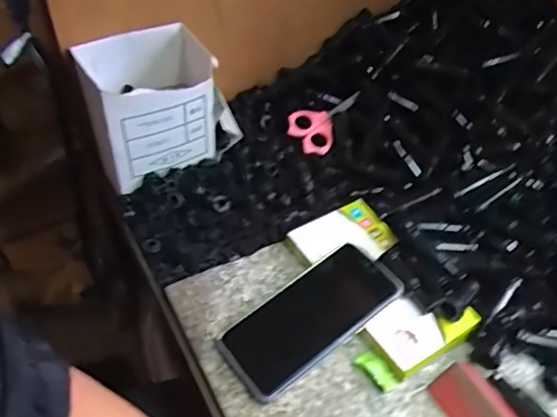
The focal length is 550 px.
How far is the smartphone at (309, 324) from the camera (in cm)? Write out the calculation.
Edge pixels: (235, 375), (382, 265)
True size parallel to the image plane ≈ 15.9 cm
Size in the image = √((382 − 235)² + (375 − 265)²) = 184 px
Depth = focal length × true size ÷ size in the image = 550 × 15.9 ÷ 184 = 47.5 cm
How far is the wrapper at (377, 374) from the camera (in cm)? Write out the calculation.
Edge pixels: (360, 354), (394, 388)
True size parallel to the image plane ≈ 4.1 cm
Size in the image = √((394 − 360)² + (388 − 354)²) = 48 px
Depth = focal length × true size ÷ size in the image = 550 × 4.1 ÷ 48 = 47.0 cm
